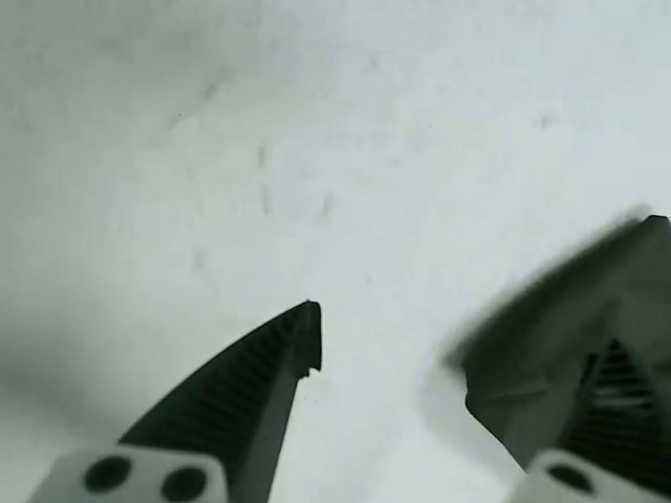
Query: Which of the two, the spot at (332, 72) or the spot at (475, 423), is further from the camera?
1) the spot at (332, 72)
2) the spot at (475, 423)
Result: 2) the spot at (475, 423)
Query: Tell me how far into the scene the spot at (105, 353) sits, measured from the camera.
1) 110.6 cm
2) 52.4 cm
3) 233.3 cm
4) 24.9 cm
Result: 4) 24.9 cm
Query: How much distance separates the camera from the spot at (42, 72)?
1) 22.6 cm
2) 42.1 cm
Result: 1) 22.6 cm
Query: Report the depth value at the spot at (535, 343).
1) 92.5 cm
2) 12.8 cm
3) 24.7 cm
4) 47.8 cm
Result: 3) 24.7 cm
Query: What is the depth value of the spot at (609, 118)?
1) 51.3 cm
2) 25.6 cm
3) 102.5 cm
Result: 2) 25.6 cm
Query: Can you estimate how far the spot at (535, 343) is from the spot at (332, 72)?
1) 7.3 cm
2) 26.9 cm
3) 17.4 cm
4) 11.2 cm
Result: 3) 17.4 cm
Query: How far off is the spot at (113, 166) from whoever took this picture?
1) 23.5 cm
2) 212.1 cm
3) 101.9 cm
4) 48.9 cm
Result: 1) 23.5 cm
